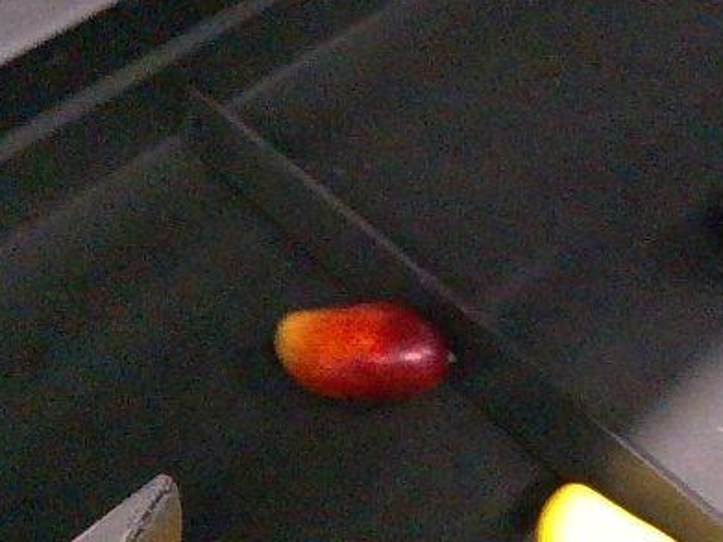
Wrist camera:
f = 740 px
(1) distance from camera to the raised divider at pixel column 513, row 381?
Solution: About 47.1 cm.
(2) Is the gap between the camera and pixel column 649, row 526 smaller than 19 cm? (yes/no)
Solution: No.
